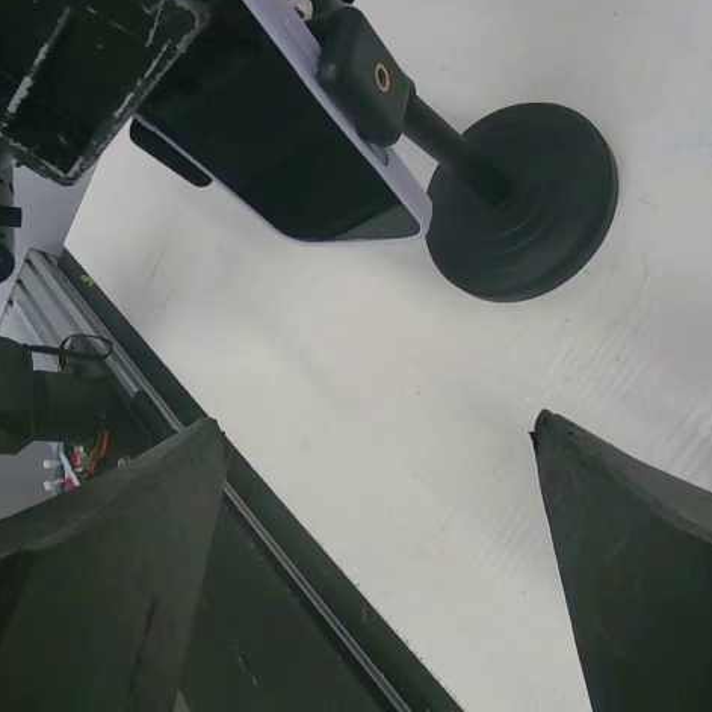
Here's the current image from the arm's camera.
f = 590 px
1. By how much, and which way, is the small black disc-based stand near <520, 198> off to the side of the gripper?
right: 2.9 in
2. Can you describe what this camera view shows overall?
A pale, lightly scuffed surface fills most of the view, with a black stand on a round base holding a flat device with a dark face and a pale purple edge. Two dark gripper fingers reach in from the lower left and lower right. Along the left there is a dark edge with a metal rail, and some wires and machine parts beyond it.
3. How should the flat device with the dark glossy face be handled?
Gently, by its edges.
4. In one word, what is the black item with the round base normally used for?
Holding
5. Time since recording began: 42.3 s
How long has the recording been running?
The recording has been running for 42.3 seconds.
